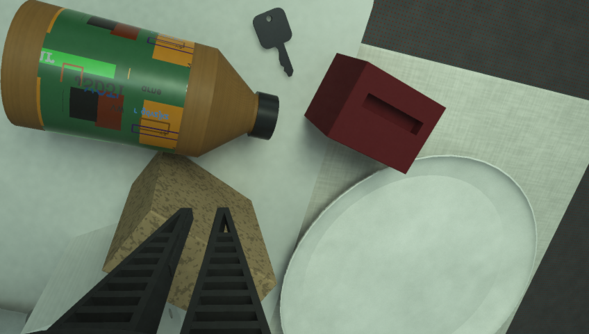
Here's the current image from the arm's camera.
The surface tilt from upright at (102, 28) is 27 deg.
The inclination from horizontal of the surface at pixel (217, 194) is 90 deg.
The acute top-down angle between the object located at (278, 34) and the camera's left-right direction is 70 deg.
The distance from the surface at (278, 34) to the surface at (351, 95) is 7.2cm.
